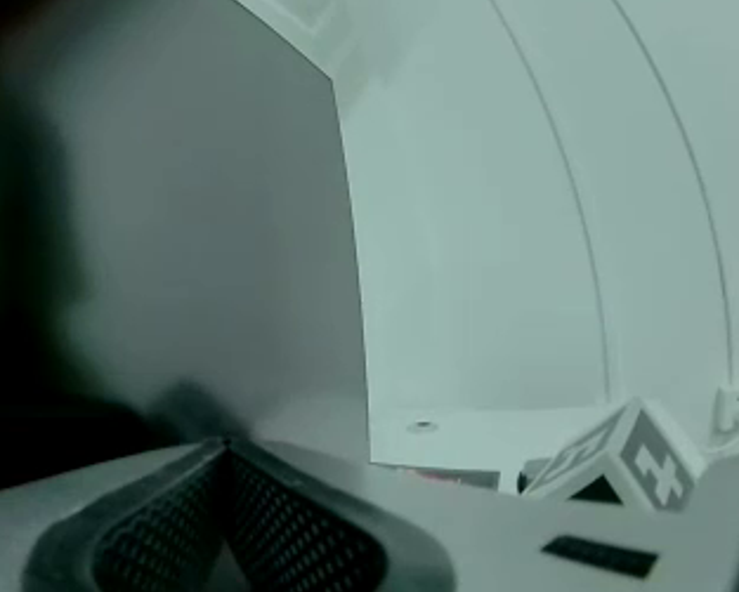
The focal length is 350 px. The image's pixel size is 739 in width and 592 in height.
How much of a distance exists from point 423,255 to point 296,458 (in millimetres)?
765

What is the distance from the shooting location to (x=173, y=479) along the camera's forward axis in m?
0.078

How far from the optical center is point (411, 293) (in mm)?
854

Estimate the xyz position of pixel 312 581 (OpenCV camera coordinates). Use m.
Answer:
(-0.008, 0.067, 0.074)

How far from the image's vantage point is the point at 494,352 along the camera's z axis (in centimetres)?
78.0

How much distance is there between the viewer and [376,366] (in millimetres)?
887

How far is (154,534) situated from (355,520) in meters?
0.046

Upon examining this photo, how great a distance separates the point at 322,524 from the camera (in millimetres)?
74

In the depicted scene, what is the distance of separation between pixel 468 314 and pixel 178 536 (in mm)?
771

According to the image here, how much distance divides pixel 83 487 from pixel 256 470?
0.149 feet

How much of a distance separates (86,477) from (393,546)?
7.4 centimetres

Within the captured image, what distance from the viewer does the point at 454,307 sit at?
2.680 ft

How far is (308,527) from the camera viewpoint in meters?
0.077

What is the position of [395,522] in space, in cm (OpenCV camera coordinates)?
(0.8, 4.6, 7.2)

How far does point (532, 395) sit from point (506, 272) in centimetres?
24.5

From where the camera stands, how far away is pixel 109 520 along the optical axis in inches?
2.10

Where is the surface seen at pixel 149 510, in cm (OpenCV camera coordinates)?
(-4.5, 5.2, 6.5)

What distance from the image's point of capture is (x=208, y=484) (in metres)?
0.093
